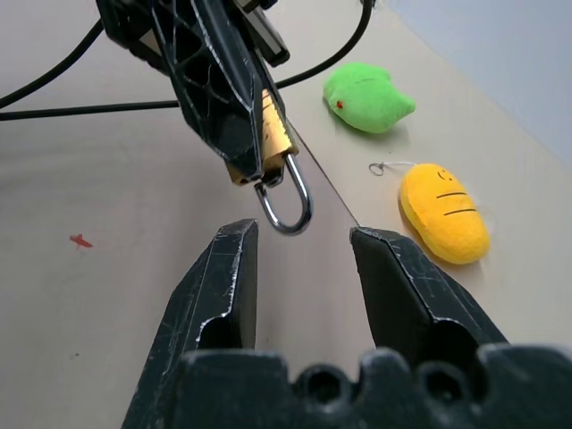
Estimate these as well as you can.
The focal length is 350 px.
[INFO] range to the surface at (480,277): 0.30 m
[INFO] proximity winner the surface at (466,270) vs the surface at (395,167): the surface at (466,270)
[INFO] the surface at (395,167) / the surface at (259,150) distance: 0.28 m
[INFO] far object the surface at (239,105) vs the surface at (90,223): the surface at (90,223)
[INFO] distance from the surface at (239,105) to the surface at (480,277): 0.28 m
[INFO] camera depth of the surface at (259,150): 0.10 m
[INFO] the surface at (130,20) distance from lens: 0.11 m
